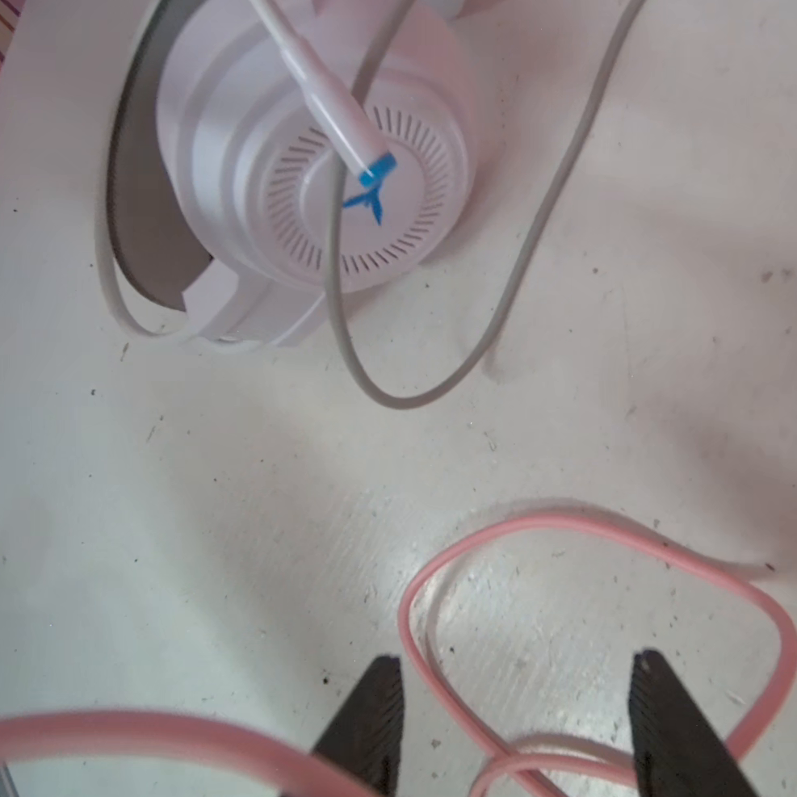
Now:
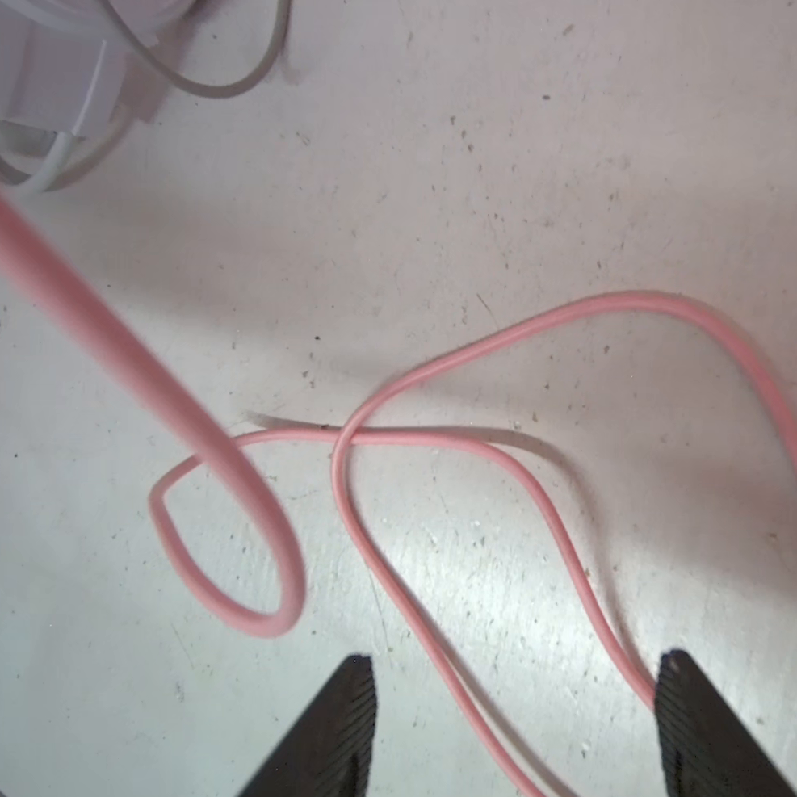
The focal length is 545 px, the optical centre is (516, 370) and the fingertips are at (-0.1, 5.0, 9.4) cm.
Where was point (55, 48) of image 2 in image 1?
[282, 297]
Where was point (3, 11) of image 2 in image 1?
[250, 274]
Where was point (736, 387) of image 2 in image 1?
out of view
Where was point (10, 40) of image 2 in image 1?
[247, 294]
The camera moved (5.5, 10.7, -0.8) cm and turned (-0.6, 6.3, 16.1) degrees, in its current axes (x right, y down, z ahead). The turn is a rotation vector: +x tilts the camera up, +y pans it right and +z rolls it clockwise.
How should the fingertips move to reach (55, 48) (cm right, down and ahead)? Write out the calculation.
Match in image 1: (282, 297)
Lens distortion: small
Without the rotation = (282, 297) rotated by (0.6, -6.3, -16.1) degrees = (195, 367)
Disparity in y = 367 - 48 = 319 px
Pixels from centre = 367 - 370 = -3 px
Depth = (focal length * move down - pixels from centre * move ahead) / disparity = (545 * 10.7 - (-3) * (-0.8)) / 319 = (5831.5 - 2.4) / 319 = 5829.1 / 319 = 18.3 cm
Right of the camera: about -15.5 cm
Down from the camera: about -10.2 cm
From the fingertips = (right, down, depth) - fingertips = (-15.5, -10.2, 18.3) - (-0.1, 5.0, 9.4) = (-15.4, -15.2, 8.9) cm
Would the fingertips close on that exact spot? no
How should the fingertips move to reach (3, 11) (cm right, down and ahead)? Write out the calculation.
Match in image 1: (250, 274)
Lens distortion: small
Without the rotation = (250, 274) rotated by (0.6, -6.3, -16.1) degrees = (153, 353)
Disparity in y = 353 - 11 = 342 px
Pixels from centre = 353 - 370 = -17 px
Depth = (focal length * move down - pixels from centre * move ahead) / disparity = (545 * 10.7 - (-17) * (-0.8)) / 342 = (5831.5 - 13.6) / 342 = 5817.9 / 342 = 17.0 cm
Right of the camera: about -16.0 cm
Down from the camera: about -10.6 cm
From the fingertips = (right, down, depth) - fingertips = (-16.0, -10.6, 17.0) - (-0.1, 5.0, 9.4) = (-15.9, -15.6, 7.6) cm
Would the fingertips close on that exact spot? no
